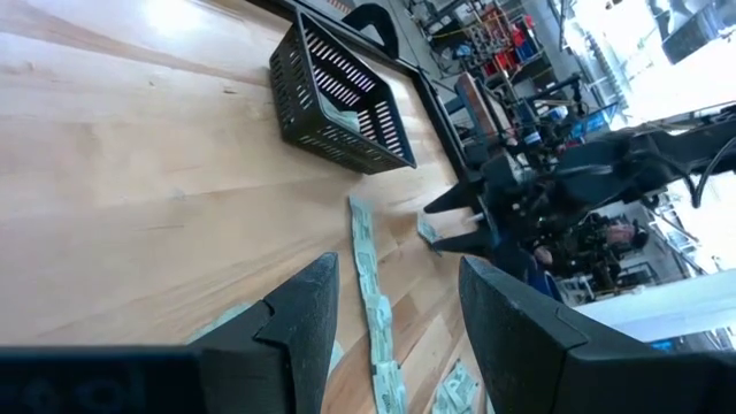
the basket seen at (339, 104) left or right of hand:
left
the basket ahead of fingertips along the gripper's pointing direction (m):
0.334
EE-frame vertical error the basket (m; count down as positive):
-0.025
